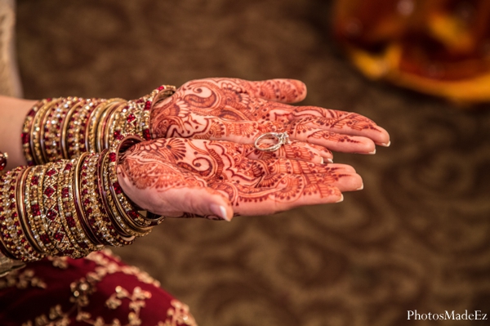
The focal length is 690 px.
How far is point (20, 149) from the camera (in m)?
0.550
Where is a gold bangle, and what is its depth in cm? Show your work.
Pixel: (79, 203)
Endpoints: (79, 157), (93, 250)
Apparent size = sqrt((93 - 79)^2 + (250 - 157)^2) = 94 px
True size ≈ 6.5 cm
Depth = focal length * true size / apparent size = 690 * 6.5 / 94 = 47.7 cm
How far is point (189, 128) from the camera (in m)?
0.526
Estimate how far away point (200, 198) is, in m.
0.442
